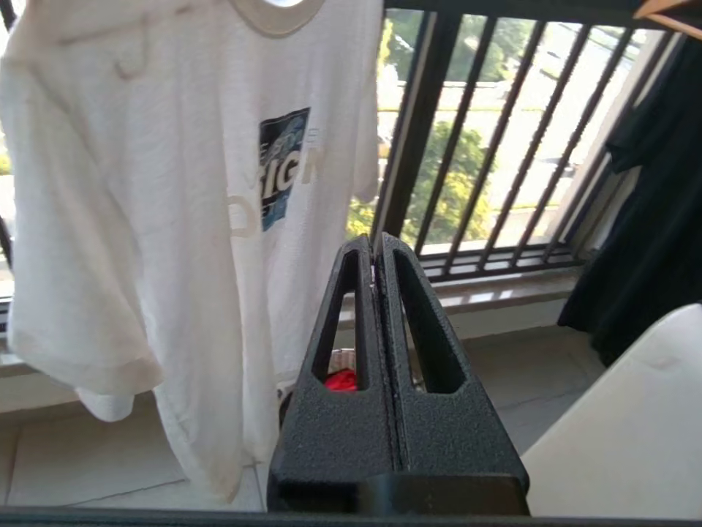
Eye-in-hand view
* **point 698,74 observed depth:** 0.87 metres
* **distance camera to point 56,429:** 1.24 metres
* **point 548,404 camera depth:** 1.61 metres
* **point 629,246-point 11,419 closer to camera:** Point 629,246
* **viewer distance to point 436,238:** 1.44 metres
* **measured distance point 548,404 to point 436,238:** 0.70 metres
